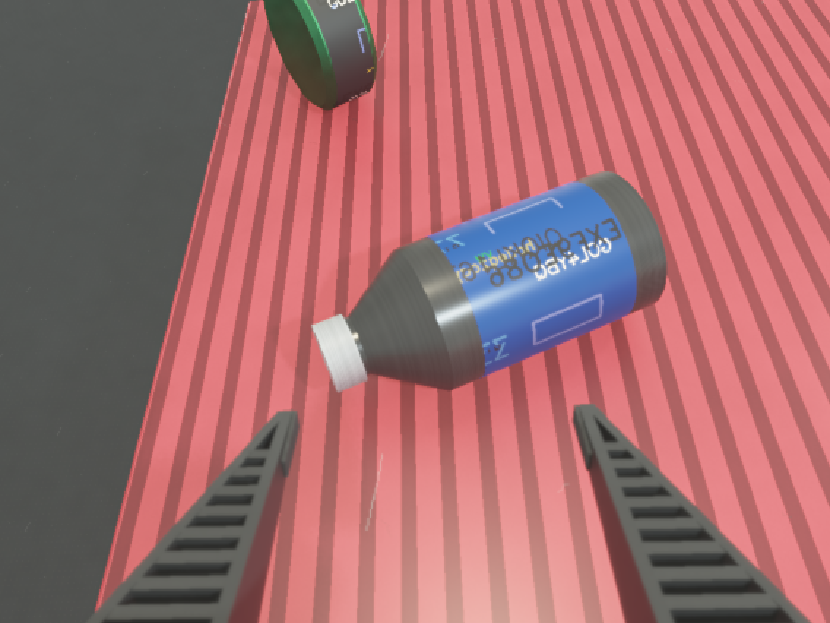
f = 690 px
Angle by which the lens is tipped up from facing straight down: 38 degrees
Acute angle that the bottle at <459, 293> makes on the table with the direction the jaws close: 23 degrees
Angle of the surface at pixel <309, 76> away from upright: 0 degrees
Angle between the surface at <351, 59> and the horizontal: 85 degrees
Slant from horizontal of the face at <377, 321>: 38 degrees
